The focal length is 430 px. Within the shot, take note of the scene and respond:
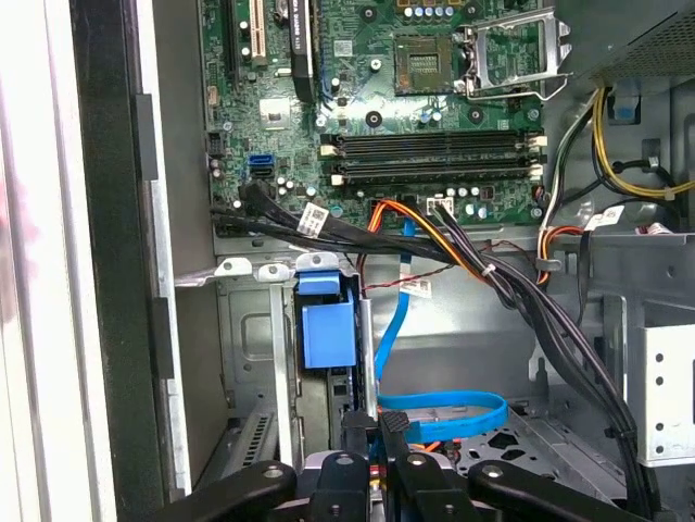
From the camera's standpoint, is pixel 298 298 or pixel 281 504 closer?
pixel 281 504

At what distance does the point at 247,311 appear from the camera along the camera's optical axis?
330mm

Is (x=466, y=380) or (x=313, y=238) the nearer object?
(x=313, y=238)

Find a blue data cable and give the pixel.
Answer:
(460, 426)

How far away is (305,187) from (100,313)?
18.2 cm

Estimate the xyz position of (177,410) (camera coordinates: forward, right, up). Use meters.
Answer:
(0.167, -0.065, -0.056)

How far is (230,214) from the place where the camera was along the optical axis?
0.276 metres

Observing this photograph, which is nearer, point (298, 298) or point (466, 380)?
point (298, 298)

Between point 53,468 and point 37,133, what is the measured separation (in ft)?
0.854

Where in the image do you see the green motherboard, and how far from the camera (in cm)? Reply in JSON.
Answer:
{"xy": [434, 98], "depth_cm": 31.3}

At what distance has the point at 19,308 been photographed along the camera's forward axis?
32.9 cm

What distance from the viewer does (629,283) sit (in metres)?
0.235

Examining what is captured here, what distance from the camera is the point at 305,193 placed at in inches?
12.20

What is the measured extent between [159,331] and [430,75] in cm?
25.6

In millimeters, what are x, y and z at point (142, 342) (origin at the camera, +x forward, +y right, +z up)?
(159, -75, -28)

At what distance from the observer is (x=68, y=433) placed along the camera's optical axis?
1.102ft

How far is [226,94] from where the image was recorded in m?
0.306

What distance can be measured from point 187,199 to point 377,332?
17.3cm

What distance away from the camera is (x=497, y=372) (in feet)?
1.132
